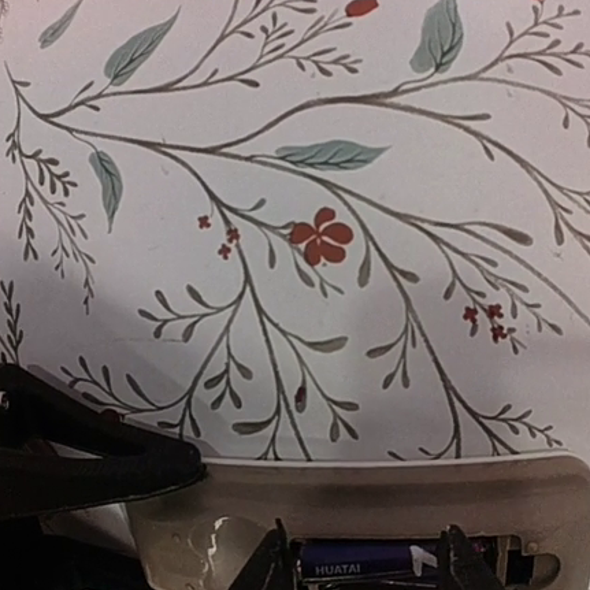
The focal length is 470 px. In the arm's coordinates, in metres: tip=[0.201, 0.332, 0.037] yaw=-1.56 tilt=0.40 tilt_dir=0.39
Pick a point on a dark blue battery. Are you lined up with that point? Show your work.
Dark blue battery: at (363, 559)
Spot straight below the gripper: (368, 526)
Gap right in the picture ~ -0.001 m
Gap up in the picture ~ -0.008 m
Picture right, in the arm's axes = (cos(yaw), sin(yaw)) = (cos(-1.56), sin(-1.56)) = (0.011, -1.000)
Picture up, in the arm's axes = (-sin(yaw), cos(yaw)) = (1.000, 0.011)
Move = gap right * picture right + gap up * picture up = -0.001 * (0.011, -1.000) + (-0.008) * (1.000, 0.011) = (-0.008, 0.001) m
New position = tip + move = (0.201, 0.332) + (-0.008, 0.001) = (0.193, 0.333) m
Distance to move = sqrt((-0.008)**2 + 0.001**2) = 0.008 m
Lined up (within 0.02 m)? 0.008 < 0.02, so yes
